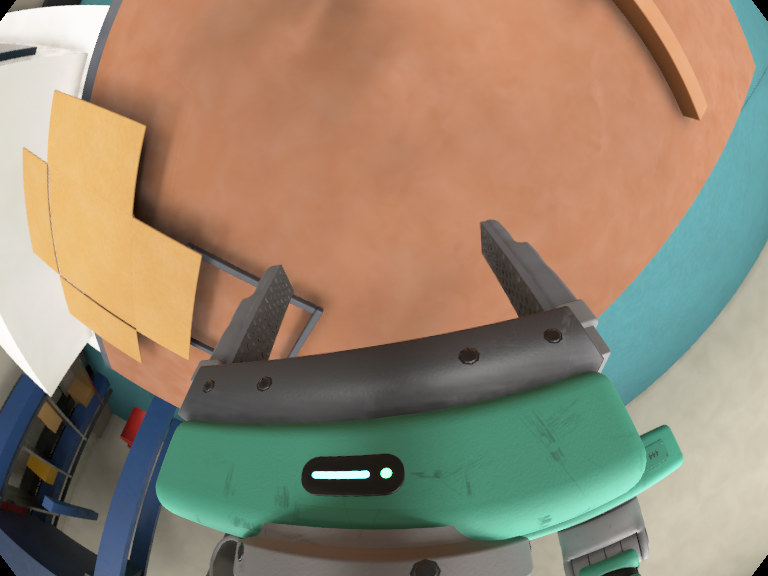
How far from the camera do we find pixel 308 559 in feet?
0.080

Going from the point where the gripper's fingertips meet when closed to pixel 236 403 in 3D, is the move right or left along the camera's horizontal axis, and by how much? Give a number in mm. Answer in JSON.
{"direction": "left", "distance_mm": 36}

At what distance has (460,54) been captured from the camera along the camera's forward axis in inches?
6.02

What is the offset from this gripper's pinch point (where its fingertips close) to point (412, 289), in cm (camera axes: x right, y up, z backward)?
(3.0, -1.8, -12.6)

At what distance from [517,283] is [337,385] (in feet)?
0.257

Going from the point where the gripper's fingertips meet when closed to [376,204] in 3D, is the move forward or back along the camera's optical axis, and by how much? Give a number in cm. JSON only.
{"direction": "forward", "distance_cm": 7.5}

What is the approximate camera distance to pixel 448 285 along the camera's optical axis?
0.905 ft

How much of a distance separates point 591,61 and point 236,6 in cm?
29.6

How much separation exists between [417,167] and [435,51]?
96mm

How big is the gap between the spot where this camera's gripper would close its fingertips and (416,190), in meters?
0.097

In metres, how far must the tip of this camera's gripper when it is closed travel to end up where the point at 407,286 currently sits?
0.128

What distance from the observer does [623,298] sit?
4.688 ft

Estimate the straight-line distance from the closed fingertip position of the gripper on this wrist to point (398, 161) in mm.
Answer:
99

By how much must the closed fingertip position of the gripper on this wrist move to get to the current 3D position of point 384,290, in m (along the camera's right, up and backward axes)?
(0.002, -0.019, -0.127)

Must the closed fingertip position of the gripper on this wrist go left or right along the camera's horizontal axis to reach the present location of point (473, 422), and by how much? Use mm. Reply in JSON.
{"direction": "right", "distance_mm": 18}

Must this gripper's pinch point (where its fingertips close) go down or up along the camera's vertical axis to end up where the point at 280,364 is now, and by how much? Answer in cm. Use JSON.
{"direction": "down", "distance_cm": 3.7}

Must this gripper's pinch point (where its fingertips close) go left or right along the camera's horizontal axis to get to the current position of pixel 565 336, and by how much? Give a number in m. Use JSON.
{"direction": "right", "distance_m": 0.044}

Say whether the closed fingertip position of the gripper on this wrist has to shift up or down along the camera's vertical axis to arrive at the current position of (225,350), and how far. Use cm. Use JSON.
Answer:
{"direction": "down", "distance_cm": 4.2}

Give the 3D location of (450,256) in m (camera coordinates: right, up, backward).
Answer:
(0.062, 0.029, -0.256)

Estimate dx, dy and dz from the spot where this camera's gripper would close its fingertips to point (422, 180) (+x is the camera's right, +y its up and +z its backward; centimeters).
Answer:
(3.3, 7.0, -6.3)
